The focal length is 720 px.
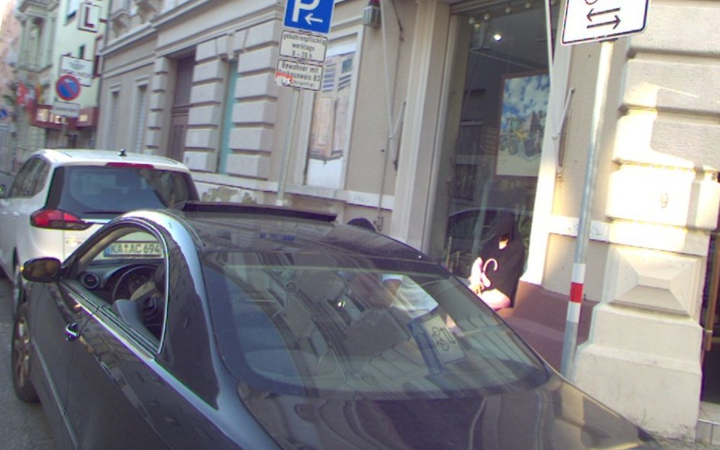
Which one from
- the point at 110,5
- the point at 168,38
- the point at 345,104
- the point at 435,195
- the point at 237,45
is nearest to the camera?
the point at 435,195

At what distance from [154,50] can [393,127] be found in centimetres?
1071

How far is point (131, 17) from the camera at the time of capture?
19.4 metres

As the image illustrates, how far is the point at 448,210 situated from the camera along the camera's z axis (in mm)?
8425

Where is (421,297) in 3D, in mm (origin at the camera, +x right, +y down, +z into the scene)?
(276, 315, 3355)

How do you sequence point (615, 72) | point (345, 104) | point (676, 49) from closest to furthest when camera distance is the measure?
point (676, 49), point (615, 72), point (345, 104)

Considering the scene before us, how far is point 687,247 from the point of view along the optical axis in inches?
216

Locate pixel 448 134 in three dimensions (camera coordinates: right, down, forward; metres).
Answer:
(0.99, -0.99, 8.22)

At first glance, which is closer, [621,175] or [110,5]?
[621,175]

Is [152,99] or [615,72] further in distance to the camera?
[152,99]

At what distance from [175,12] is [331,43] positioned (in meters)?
9.82

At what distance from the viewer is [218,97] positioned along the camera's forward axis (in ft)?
42.2

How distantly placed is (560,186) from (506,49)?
4.11 metres

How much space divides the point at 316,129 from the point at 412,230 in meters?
2.68

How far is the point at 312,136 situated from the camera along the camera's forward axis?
1007 centimetres

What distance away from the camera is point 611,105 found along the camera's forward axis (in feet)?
19.2

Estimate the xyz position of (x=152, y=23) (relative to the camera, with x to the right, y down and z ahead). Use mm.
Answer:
(-4837, -4497, 16230)

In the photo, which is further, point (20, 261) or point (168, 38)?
point (168, 38)

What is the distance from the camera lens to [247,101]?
37.9 feet

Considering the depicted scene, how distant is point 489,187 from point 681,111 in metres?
2.90

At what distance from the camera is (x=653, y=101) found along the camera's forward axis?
5.50m

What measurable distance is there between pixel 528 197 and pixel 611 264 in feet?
16.2

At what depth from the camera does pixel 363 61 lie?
9020mm
